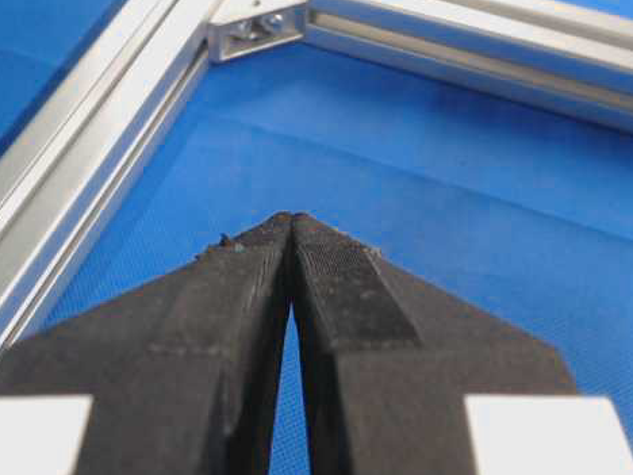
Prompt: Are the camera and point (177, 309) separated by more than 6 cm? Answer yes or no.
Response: yes

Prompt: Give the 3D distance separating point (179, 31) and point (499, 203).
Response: about 12.4 cm

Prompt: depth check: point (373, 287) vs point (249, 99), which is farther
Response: point (249, 99)

